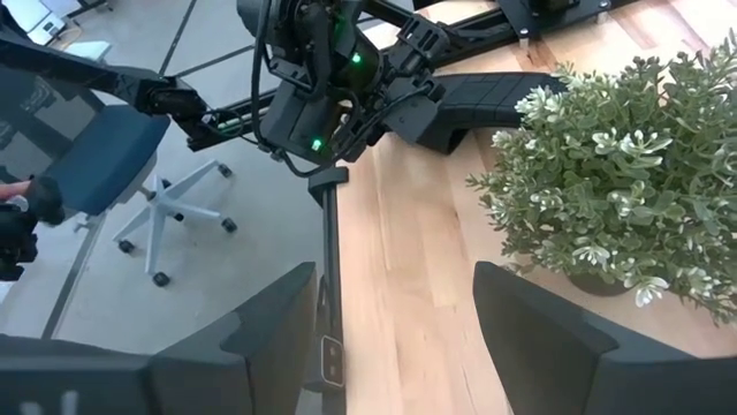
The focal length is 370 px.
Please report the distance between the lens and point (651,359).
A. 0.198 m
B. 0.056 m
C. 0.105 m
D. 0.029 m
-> B. 0.056 m
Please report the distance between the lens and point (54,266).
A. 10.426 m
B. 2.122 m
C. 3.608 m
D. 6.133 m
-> B. 2.122 m
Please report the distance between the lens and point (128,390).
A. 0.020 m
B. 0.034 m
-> B. 0.034 m
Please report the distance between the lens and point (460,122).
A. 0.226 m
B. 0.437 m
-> B. 0.437 m
